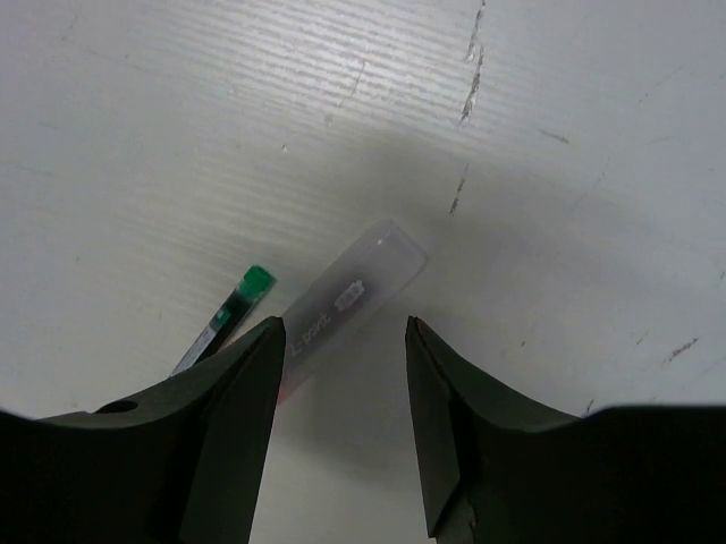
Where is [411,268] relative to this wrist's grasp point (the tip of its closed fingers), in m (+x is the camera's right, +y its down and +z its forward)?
(0.024, -0.021, 0.016)

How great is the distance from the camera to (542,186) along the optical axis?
155mm

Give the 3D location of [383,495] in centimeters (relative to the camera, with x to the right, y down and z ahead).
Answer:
(0.9, 9.7, 19.7)

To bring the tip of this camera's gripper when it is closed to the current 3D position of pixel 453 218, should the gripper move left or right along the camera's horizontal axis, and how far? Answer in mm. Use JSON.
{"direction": "right", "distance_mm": 39}

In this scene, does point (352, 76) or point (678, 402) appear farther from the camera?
point (678, 402)

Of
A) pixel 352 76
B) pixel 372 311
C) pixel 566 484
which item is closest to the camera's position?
pixel 566 484

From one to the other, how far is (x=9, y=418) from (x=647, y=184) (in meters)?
0.179

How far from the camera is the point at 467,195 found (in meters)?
0.157

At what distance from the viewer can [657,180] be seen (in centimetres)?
15.3

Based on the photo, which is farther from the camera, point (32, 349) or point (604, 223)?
point (32, 349)

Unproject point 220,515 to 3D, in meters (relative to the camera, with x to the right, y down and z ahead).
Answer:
(-0.028, 0.046, 0.085)

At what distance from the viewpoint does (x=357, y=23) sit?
14.3 cm

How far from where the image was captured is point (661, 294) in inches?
6.46

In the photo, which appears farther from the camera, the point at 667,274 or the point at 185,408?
the point at 667,274

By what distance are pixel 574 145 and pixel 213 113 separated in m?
0.125

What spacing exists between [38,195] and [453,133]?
15.5 centimetres

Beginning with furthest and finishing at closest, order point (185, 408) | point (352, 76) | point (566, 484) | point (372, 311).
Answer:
point (372, 311), point (352, 76), point (185, 408), point (566, 484)

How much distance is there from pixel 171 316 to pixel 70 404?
0.066m

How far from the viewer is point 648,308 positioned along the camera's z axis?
0.166 metres

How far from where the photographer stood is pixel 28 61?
152 millimetres

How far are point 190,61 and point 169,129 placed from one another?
24mm

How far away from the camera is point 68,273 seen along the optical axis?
174mm

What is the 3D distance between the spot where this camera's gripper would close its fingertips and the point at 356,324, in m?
0.024

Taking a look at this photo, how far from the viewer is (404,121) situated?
0.151 metres

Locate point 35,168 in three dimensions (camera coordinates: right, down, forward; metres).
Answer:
(-0.121, -0.041, 0.162)

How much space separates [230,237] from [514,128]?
10.8cm

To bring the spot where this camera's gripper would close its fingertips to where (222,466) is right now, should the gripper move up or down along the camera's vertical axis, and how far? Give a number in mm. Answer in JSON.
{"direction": "down", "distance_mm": 20}
